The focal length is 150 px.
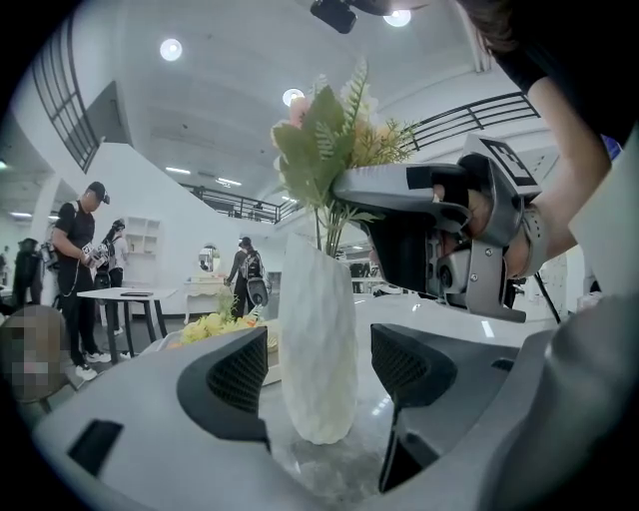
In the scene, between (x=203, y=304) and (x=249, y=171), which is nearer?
(x=203, y=304)

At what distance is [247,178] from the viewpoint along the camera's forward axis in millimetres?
5019

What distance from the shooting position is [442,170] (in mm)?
91

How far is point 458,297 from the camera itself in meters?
0.099

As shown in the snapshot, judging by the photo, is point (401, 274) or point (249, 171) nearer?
point (401, 274)

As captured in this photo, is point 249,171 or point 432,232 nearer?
point 432,232

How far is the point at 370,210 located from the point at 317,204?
50 millimetres

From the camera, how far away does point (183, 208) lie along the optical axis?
232.2 centimetres

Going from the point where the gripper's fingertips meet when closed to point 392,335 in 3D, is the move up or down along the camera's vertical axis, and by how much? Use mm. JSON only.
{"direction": "up", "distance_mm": 21}

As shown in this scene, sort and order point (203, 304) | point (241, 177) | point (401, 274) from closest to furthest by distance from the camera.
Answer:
point (401, 274), point (203, 304), point (241, 177)

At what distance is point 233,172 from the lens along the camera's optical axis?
15.544ft

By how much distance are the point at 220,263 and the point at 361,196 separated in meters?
3.616

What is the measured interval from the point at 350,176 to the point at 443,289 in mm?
131

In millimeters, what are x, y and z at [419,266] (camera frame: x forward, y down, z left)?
(131, 12, -97)

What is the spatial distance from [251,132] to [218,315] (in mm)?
5258

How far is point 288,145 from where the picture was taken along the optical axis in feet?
0.379

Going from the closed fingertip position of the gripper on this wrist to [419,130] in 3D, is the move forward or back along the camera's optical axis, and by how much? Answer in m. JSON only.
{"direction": "forward", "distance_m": 1.969}

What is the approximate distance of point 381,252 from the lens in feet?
0.476

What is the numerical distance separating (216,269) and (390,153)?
363.0cm

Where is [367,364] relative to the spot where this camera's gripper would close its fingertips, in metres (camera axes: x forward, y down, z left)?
(0.137, 0.159, -0.085)

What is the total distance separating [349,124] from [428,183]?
89 millimetres

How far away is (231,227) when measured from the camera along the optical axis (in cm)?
323.9

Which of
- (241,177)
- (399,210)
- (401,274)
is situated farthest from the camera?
(241,177)

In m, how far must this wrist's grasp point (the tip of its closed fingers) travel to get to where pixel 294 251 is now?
0.064

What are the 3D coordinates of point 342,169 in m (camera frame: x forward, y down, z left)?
(0.125, -0.078, -0.021)

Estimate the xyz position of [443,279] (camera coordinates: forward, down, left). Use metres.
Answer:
(0.110, 0.022, -0.108)

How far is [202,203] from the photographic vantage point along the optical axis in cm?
265.0
